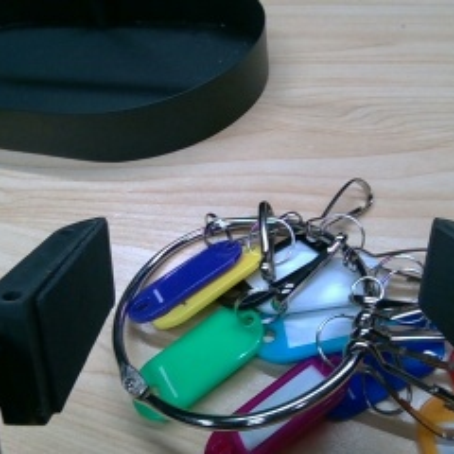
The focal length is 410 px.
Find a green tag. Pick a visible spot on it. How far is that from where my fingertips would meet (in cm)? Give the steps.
Where the fingertips would meet: pixel (264, 250), depth ≈ 11.2 cm
Green tag: pixel (209, 354), depth ≈ 13.1 cm
Forward = object depth − fingertip depth = 13.1 − 11.2 = 1.9 cm
Right of the fingertips ≈ -1.6 cm
Down from the fingertips ≈ 3.4 cm
Total distance = √(forward² + right² + down²) = √(1.9² + (-1.6)² + 3.4²) = 4.2 cm
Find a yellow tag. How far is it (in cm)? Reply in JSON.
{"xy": [186, 309], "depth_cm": 13.7}
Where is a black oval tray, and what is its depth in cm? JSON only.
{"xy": [80, 80], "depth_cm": 27.3}
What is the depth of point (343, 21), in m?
0.280
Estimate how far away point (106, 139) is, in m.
0.201
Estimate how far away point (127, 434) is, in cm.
12.6
